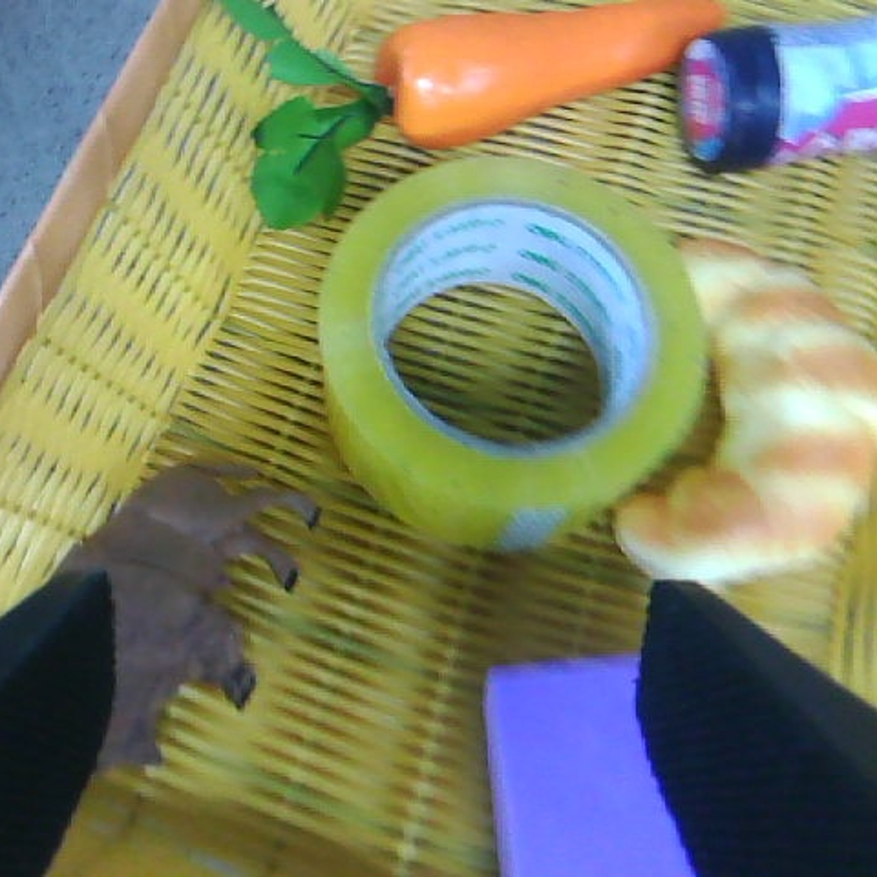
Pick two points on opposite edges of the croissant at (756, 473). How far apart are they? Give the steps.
Real span ≈ 9.9 cm
Endpoints: (729, 585), (805, 280)
Apparent span = √((805 − 729)² + (585 − 280)²) = 314 px
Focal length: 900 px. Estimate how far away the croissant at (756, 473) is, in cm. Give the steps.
Distance = focal length × real span ÷ apparent span = 900 × 9.9 ÷ 314 = 28.4 cm
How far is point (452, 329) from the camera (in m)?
0.31
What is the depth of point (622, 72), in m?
0.33
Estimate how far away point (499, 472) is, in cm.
24.1
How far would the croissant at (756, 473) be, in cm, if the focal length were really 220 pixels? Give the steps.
Distance = focal length × real span ÷ apparent span = 220 × 9.9 ÷ 314 = 6.9 cm
